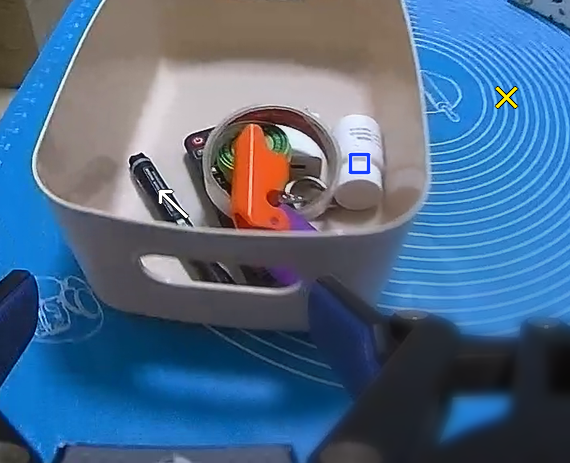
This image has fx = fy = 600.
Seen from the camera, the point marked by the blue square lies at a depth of 39.8 centimetres.
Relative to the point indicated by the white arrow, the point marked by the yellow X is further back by 9.2 centimetres.
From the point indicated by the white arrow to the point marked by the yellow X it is 31.4 centimetres.
